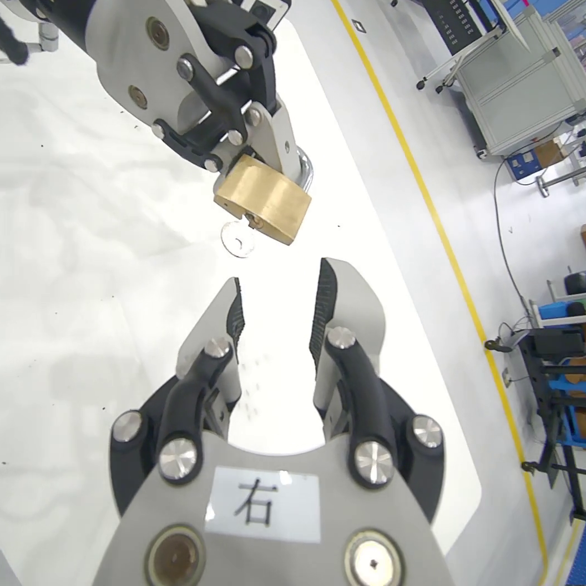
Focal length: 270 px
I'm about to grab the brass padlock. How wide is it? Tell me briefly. Close to 3.0 centimeters.
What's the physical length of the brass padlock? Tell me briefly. Around 4.6 centimeters long.
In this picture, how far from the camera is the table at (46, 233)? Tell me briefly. About 25.4 centimeters from the camera.
